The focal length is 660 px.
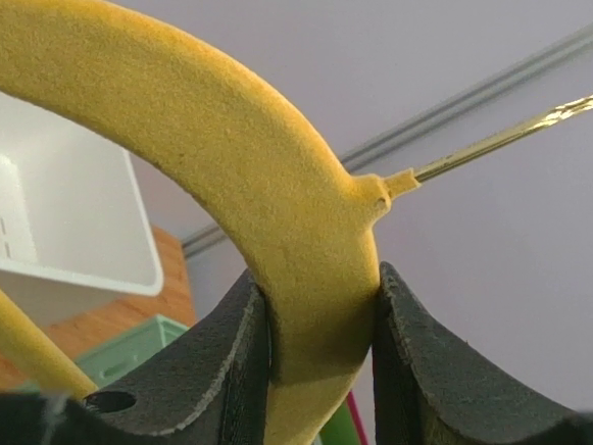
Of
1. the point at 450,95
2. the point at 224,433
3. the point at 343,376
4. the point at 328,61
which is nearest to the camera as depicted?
the point at 224,433

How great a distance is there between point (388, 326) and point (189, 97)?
52 millimetres

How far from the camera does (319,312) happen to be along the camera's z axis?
129mm

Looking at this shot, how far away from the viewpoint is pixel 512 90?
1.12 meters

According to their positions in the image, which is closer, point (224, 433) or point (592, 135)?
point (224, 433)

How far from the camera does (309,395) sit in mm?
139

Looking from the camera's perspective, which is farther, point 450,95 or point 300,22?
point 450,95

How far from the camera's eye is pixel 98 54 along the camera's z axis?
4.37 inches

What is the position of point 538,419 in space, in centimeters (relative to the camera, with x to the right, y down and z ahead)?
(2.6, 2.1, 7.0)

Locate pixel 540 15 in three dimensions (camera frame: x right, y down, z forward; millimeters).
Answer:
(393, -333, 1034)

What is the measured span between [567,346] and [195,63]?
36.17 inches

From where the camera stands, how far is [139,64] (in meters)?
0.11

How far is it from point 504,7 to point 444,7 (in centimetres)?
10.7

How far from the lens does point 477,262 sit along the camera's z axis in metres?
1.03

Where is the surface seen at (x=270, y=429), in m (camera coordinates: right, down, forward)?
(-0.005, 0.044, 0.143)

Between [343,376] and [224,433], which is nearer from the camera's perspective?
[224,433]

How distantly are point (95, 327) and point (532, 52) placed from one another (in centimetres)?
82.0

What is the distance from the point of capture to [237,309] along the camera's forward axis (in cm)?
11.7

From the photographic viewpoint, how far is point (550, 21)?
3.456 feet

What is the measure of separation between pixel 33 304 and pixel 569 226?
74.4 centimetres

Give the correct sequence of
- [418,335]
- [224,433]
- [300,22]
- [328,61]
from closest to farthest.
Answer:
[224,433], [418,335], [300,22], [328,61]

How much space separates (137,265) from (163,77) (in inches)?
26.85

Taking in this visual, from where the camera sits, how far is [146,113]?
4.53 inches
